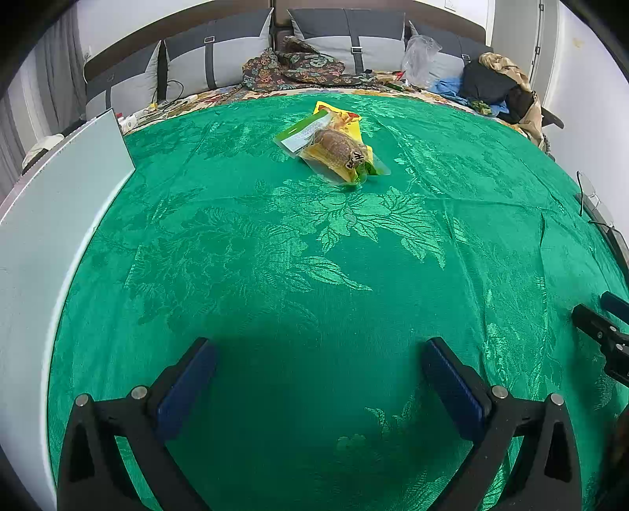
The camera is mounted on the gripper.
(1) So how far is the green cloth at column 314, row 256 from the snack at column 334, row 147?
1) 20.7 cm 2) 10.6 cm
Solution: 2
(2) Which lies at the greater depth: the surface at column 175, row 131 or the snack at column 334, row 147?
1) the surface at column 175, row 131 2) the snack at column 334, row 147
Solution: 1
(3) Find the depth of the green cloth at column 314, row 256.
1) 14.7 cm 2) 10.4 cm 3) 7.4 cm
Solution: 1
